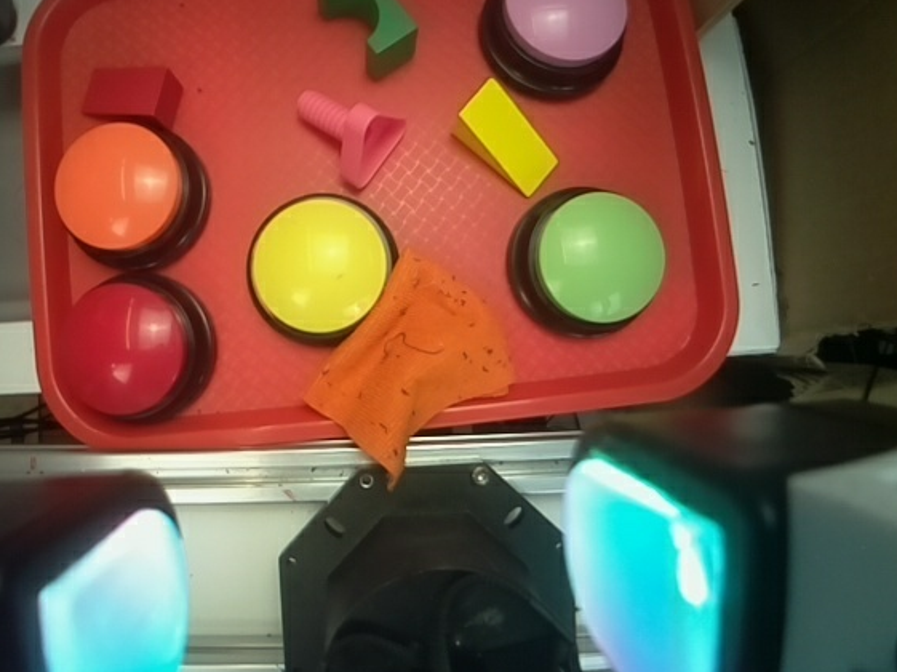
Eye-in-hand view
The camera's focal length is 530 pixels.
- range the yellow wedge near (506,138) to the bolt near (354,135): 4 inches.
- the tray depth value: 12 inches.
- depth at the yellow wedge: 12 inches.
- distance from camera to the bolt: 11 inches.
